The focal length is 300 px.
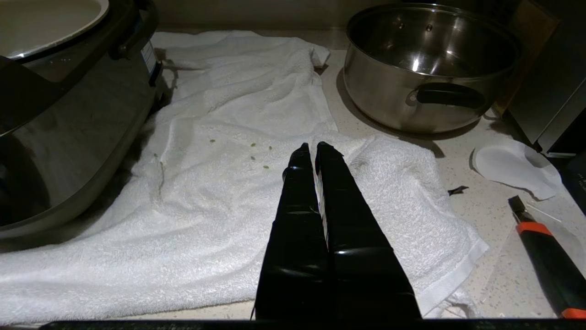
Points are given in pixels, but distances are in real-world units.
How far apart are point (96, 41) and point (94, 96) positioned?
60mm

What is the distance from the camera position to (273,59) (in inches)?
22.15

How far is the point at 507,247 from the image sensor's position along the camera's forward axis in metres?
0.331

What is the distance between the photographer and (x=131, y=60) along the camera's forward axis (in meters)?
0.373

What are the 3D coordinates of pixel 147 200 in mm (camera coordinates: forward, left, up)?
(363, 182, -42)

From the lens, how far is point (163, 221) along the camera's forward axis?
0.348 metres

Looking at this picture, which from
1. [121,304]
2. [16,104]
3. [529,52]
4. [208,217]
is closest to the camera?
[16,104]

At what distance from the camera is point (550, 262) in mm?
303

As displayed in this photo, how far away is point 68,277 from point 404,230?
1.111 ft

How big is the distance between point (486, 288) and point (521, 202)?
0.450ft

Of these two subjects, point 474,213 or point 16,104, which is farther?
point 474,213

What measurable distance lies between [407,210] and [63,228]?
38.4cm

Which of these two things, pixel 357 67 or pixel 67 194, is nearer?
pixel 67 194

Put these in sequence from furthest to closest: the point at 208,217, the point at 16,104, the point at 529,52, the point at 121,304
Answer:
the point at 529,52
the point at 208,217
the point at 121,304
the point at 16,104

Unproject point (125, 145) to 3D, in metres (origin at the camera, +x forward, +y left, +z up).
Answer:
(0.374, 0.216, 0.027)

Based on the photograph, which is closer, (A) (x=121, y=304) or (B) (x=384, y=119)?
(A) (x=121, y=304)

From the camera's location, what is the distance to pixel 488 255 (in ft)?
1.062

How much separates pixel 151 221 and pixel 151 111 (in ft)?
0.664

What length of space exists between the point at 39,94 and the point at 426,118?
428 millimetres

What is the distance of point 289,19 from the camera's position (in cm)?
63.7

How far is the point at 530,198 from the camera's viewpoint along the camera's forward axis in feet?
1.241

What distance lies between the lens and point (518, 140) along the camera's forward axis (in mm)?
445

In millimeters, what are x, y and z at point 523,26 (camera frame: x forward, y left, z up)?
(440, -337, 209)
